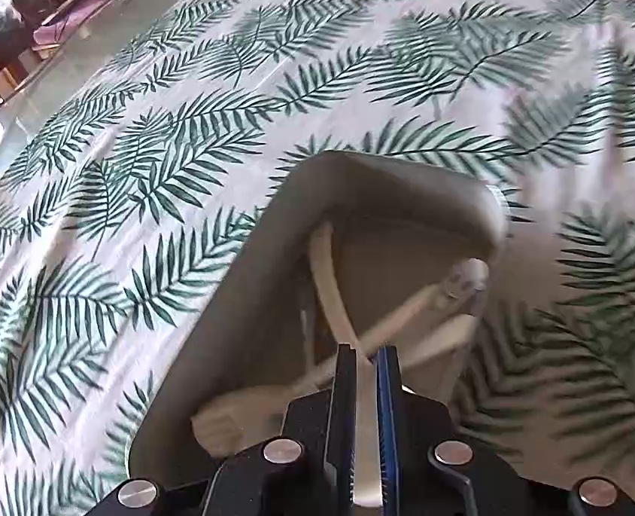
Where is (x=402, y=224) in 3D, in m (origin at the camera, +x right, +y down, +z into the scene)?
(0.050, -0.020, 0.274)

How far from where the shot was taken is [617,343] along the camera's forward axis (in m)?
0.21

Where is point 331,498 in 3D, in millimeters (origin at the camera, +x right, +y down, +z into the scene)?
(2, 42, 74)

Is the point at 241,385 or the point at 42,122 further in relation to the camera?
the point at 42,122

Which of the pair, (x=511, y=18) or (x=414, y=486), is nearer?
(x=414, y=486)

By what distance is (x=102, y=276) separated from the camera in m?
0.33

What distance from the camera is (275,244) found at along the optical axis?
257 millimetres

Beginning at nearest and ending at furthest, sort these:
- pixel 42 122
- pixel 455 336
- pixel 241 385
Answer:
pixel 455 336, pixel 241 385, pixel 42 122

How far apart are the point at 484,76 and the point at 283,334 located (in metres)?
0.26

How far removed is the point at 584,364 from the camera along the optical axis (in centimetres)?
20.7

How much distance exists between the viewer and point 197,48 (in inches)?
19.82

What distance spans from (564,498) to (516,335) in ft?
0.56

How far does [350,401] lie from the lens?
0.10 m

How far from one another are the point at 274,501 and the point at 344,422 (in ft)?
0.08

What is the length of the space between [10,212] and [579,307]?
53.2cm

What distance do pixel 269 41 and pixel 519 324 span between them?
0.39 meters

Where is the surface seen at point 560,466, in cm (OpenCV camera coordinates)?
(11.3, 10.1, 18.3)

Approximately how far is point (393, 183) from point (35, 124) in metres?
0.53

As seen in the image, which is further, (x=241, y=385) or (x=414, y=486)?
(x=241, y=385)

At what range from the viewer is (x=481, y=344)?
229mm

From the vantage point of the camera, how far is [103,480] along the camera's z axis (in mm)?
239

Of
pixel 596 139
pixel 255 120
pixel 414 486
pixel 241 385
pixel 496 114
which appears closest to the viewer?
pixel 414 486

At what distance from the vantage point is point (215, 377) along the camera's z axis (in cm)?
23.2
